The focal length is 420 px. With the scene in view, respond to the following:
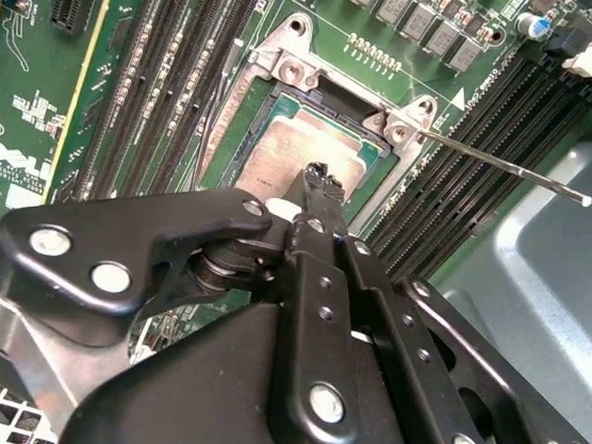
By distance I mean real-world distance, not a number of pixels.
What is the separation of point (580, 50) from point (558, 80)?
0.045 feet

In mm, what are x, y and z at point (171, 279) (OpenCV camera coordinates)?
(-30, 14, 99)

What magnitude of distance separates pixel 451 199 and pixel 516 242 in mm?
34

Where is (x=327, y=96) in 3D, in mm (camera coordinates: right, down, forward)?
(12, -46, 156)

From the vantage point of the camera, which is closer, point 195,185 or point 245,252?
point 245,252

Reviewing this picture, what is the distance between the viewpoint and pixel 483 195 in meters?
0.180

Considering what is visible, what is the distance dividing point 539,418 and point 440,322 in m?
0.029

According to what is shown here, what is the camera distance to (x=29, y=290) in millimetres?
62

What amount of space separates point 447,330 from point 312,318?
4.8cm

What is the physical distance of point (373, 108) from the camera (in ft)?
0.522

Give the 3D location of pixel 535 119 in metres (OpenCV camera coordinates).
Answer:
(0.090, -0.038, 0.160)

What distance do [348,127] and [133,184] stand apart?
0.290 feet

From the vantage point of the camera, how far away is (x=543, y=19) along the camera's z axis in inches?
5.43

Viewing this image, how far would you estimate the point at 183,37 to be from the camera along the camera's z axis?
14.1cm

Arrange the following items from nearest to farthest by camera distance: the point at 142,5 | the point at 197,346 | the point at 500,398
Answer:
the point at 197,346 < the point at 500,398 < the point at 142,5

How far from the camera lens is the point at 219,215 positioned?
101mm

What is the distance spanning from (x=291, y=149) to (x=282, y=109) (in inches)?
0.59

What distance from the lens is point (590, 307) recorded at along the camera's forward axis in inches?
5.61

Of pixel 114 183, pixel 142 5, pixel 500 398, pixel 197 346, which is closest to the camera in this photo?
pixel 197 346

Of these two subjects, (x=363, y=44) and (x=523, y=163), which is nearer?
(x=363, y=44)

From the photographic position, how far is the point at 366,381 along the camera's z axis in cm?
8.1

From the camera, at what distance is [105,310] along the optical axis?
63mm

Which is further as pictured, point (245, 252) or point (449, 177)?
point (449, 177)
